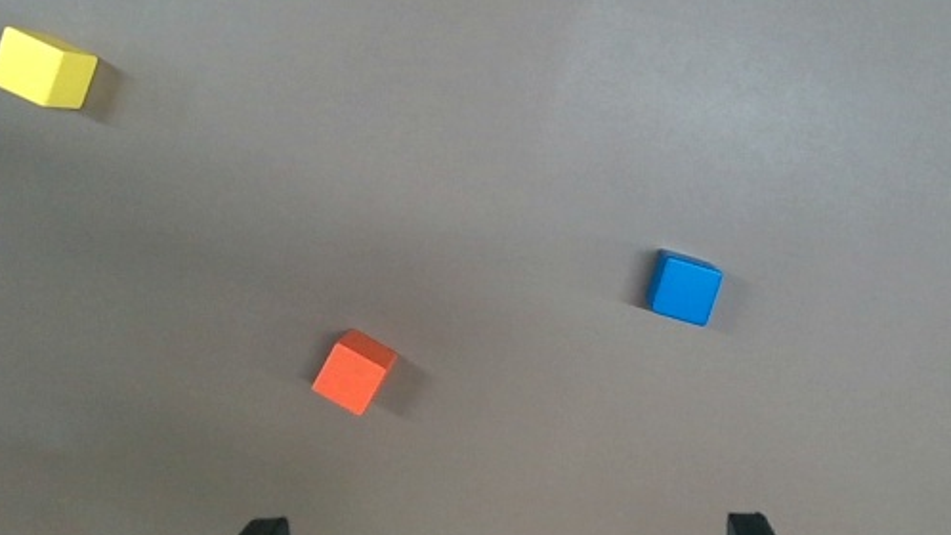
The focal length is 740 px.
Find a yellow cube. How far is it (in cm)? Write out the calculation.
Pixel: (39, 67)
Opposite edges: (32, 101), (53, 37)
Apparent size = sqrt((53 - 32)^2 + (101 - 37)^2) = 67 px
Actual size ≈ 5.5 cm
Distance from the camera = focal length * actual size / apparent size = 740 * 5.5 / 67 = 60.7 cm
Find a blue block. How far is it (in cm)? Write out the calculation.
Pixel: (682, 291)
Opposite edges: (652, 278), (714, 298)
Apparent size = sqrt((714 - 652)^2 + (298 - 278)^2) = 65 px
Actual size ≈ 5.4 cm
Distance from the camera = focal length * actual size / apparent size = 740 * 5.4 / 65 = 61.5 cm
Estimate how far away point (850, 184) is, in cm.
65.5
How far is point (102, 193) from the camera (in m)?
0.664
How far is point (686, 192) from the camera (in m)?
0.658
